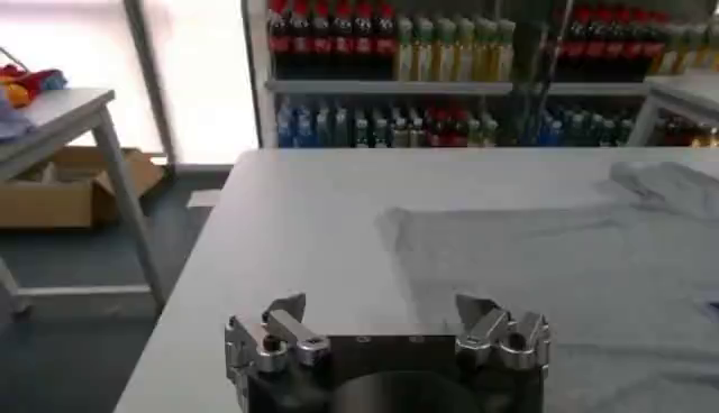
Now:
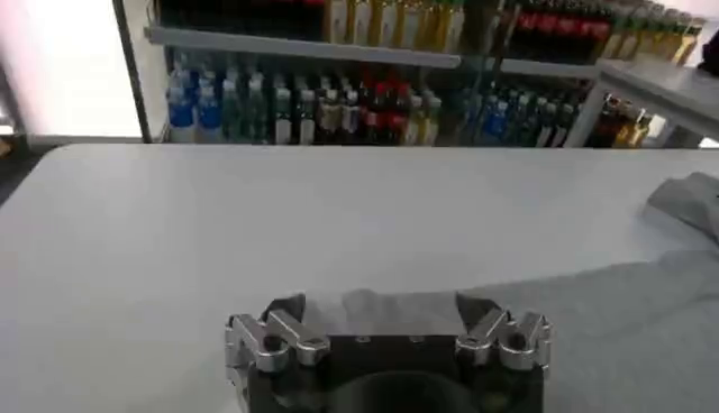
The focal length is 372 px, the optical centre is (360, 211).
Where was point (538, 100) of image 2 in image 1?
[594, 118]
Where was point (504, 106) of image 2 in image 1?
[559, 124]
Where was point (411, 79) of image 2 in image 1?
[471, 107]
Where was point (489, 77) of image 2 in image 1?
[538, 100]
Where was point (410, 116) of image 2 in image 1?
[469, 136]
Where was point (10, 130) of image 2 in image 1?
[166, 161]
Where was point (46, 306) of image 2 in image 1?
[255, 208]
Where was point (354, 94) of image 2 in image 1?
[419, 121]
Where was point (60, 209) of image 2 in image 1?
[250, 176]
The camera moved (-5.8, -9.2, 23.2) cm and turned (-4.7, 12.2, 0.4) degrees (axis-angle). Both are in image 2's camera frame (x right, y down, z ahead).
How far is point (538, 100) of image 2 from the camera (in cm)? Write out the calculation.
Match in image 1: (594, 118)
Lens distortion: small
Corrected for the turn = (594, 118) rotated by (4.7, -12.2, -0.4) degrees = (498, 95)
Shift in x = 498 - 538 = -40 px
Pixels from centre = 498 - 360 = 138 px
Depth = (focal length * move right - pixels from centre * move ahead) / shift = (372 * (-5.8) - 138 * 23.2) / (-40) = (-2157.6 - 3201.6) / (-40) = -5359.2 / (-40) = 134.0 cm
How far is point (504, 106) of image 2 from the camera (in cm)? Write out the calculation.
Match in image 1: (559, 124)
Lens distortion: small
Corrected for the turn = (559, 124) rotated by (4.7, -12.2, -0.4) degrees = (469, 99)
Shift in x = 469 - 504 = -35 px
Pixels from centre = 469 - 360 = 109 px
Depth = (focal length * move right - pixels from centre * move ahead) / shift = (372 * (-5.8) - 109 * 23.2) / (-35) = (-2157.6 - 2528.8) / (-35) = -4686.4 / (-35) = 133.9 cm
